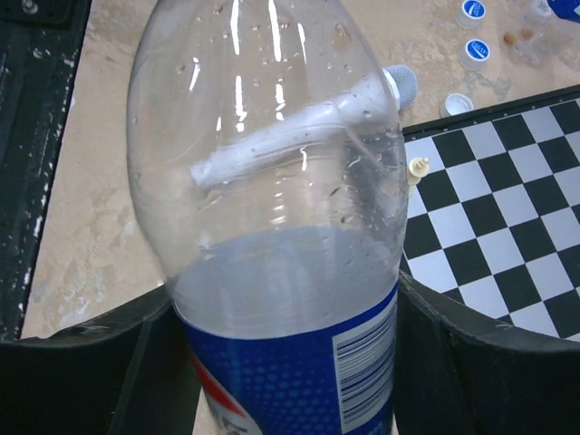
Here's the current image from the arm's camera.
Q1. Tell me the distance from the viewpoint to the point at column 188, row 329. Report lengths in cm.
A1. about 9.0 cm

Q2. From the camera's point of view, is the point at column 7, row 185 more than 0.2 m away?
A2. yes

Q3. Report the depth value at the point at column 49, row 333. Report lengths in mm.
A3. about 289 mm

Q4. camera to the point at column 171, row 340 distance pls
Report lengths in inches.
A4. about 3.7 in

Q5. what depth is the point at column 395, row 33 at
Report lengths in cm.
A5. about 40.4 cm

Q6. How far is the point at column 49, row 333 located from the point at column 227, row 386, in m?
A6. about 0.280 m

